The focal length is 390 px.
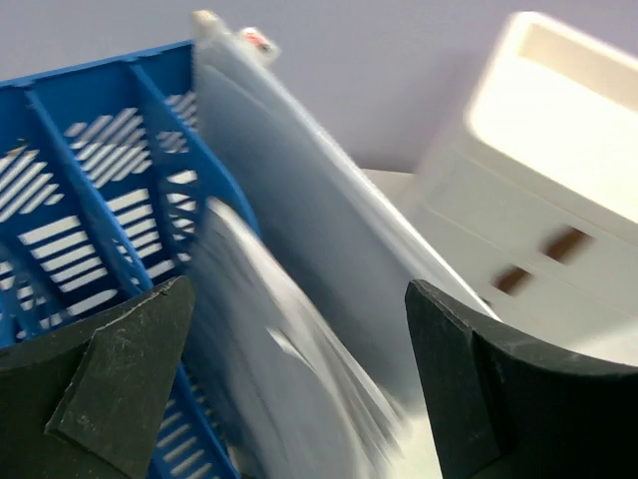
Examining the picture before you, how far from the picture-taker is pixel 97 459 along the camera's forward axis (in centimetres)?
8.7

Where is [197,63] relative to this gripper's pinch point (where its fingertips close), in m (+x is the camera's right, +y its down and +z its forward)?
(-0.060, -0.120, 0.075)

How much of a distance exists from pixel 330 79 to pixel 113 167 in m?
0.324

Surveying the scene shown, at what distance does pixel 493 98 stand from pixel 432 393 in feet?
1.038

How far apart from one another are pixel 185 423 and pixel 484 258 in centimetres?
34.6

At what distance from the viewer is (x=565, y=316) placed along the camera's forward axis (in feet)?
1.399

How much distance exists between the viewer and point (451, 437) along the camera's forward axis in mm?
103

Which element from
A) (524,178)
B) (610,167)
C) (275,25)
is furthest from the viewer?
(275,25)

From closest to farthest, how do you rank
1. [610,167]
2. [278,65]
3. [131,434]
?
1. [131,434]
2. [610,167]
3. [278,65]

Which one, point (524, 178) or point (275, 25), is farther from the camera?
point (275, 25)

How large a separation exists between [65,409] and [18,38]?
501mm

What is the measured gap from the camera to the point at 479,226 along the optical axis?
38.9cm

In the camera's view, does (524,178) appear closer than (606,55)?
Yes

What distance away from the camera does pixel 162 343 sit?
123 mm

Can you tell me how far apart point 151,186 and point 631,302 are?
0.449m

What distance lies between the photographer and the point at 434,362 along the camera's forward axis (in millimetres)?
117

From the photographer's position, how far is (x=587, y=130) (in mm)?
376

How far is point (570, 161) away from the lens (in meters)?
0.347

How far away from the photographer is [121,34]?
0.422 metres

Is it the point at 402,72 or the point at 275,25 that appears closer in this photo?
the point at 275,25

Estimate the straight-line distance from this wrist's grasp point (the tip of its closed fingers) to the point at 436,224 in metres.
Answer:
0.304

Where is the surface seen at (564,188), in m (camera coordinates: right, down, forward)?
(0.208, -0.045, 0.318)

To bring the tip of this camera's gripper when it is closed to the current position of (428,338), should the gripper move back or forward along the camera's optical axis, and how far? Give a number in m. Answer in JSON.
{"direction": "back", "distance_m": 0.027}

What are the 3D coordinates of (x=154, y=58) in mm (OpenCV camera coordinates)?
(-88, -103, 216)

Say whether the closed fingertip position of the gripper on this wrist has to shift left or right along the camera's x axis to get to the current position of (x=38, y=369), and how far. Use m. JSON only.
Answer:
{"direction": "left", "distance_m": 0.043}

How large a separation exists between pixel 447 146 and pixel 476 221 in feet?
0.262

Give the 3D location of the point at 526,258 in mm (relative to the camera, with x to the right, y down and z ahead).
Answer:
(216, 16, 390)
